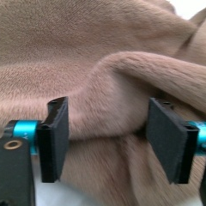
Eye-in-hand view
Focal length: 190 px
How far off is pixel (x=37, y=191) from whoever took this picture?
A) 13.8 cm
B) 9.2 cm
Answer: A) 13.8 cm
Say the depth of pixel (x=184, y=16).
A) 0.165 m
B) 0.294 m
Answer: B) 0.294 m
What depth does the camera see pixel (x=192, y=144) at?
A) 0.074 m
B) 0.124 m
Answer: A) 0.074 m
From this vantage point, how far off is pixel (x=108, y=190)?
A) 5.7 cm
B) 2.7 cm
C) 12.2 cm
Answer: C) 12.2 cm
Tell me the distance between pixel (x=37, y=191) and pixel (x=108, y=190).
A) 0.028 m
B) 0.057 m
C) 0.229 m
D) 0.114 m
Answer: B) 0.057 m
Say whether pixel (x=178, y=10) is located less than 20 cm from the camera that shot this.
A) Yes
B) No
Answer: B) No
